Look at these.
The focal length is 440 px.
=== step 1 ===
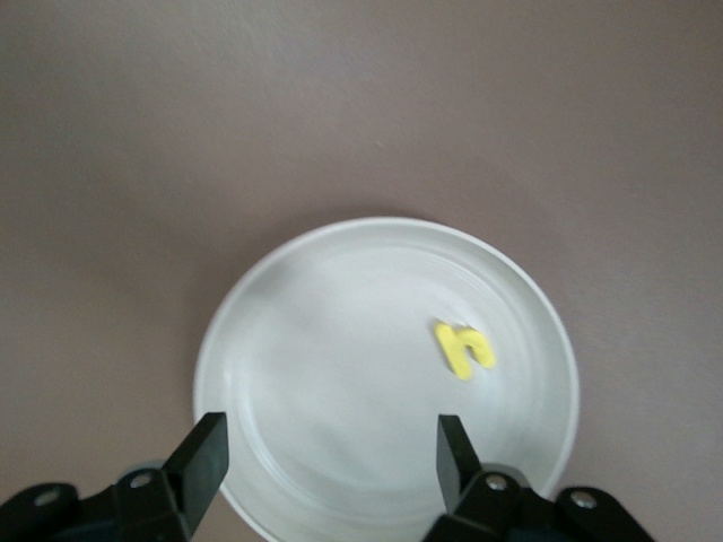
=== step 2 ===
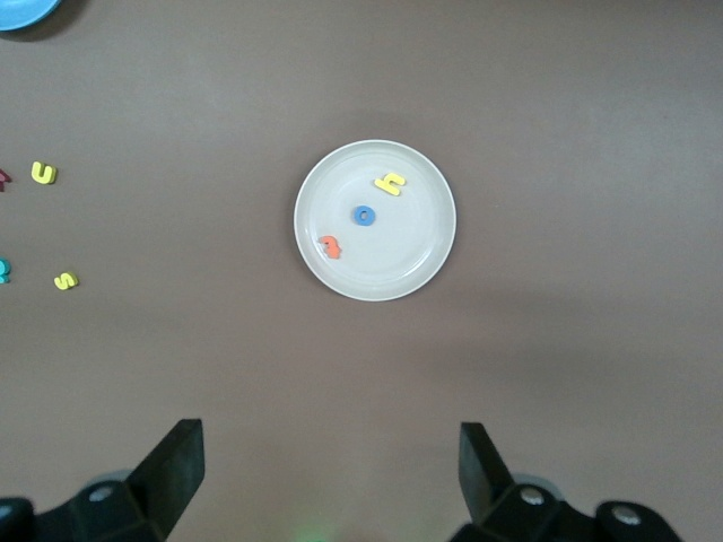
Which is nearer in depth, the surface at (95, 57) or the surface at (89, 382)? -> the surface at (95, 57)
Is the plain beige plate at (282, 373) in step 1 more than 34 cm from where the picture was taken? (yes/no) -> no
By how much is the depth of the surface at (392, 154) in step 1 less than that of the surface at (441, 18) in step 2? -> 27.7 cm
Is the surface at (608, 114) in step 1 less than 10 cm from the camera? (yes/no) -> no
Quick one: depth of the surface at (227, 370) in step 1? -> ~23.5 cm
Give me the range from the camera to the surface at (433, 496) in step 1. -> ~25.1 cm
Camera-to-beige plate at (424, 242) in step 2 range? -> ~55.6 cm
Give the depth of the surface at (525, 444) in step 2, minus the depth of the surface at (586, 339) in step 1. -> 37.2 cm
